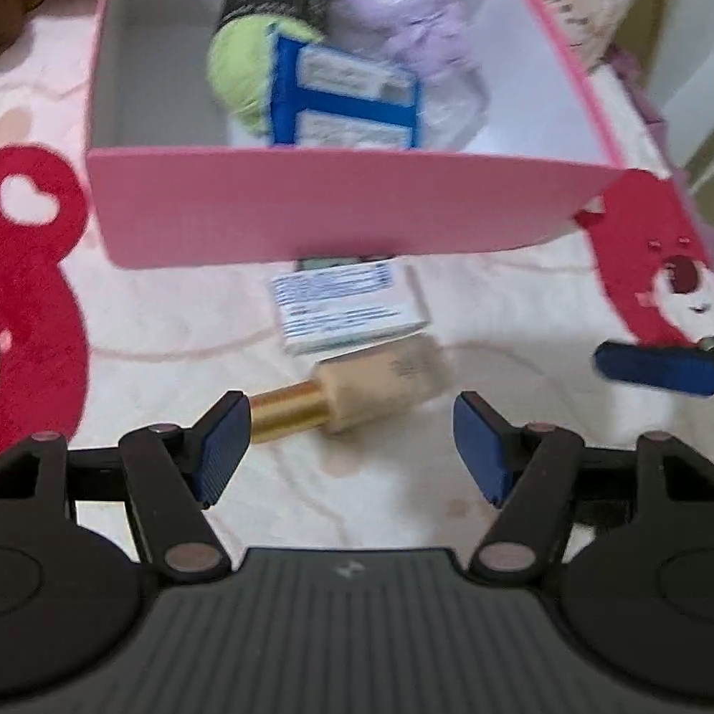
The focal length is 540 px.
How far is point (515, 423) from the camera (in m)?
0.303
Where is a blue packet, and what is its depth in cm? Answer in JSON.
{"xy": [327, 95], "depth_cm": 28.7}
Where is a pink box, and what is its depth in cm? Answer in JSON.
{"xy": [171, 198], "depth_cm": 22.1}
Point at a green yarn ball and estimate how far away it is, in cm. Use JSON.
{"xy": [239, 59], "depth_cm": 28.6}
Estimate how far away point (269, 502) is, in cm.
24.6
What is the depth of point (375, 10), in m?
0.315
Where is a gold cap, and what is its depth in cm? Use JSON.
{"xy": [291, 409], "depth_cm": 25.5}
